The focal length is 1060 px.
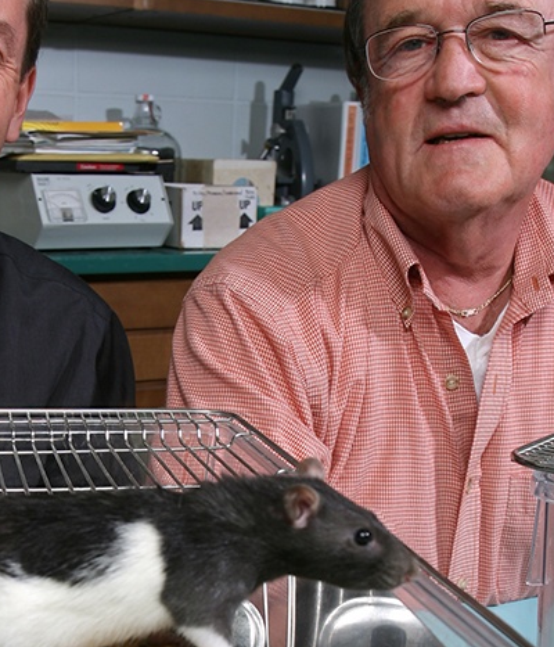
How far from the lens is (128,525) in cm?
75

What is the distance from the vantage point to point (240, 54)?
3.97 metres

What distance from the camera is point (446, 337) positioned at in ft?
5.20

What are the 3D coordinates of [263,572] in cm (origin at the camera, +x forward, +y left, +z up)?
(79, 1, -19)

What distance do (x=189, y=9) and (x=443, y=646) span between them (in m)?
2.86

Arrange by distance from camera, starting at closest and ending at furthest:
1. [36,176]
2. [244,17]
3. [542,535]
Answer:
[542,535] < [36,176] < [244,17]

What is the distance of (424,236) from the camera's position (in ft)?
5.54

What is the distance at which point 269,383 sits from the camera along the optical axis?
1498mm

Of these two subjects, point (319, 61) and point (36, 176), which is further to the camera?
point (319, 61)

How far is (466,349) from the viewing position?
1642 mm

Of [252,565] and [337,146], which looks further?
[337,146]

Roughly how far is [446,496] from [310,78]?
287 centimetres

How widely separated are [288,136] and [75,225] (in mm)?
1049

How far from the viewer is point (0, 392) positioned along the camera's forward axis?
58.6 inches

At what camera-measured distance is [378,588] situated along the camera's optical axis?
768 millimetres

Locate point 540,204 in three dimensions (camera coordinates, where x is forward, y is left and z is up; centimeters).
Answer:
(178, -42, 19)

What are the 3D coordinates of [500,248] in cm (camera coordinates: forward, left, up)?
(170, -34, 11)

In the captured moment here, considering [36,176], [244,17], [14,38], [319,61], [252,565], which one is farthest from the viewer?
[319,61]

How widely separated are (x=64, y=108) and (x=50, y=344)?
2.22m

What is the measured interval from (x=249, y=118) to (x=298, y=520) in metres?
3.39

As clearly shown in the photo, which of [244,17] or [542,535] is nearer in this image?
[542,535]

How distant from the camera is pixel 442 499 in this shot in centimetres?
157

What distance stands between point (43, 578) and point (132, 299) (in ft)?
7.15
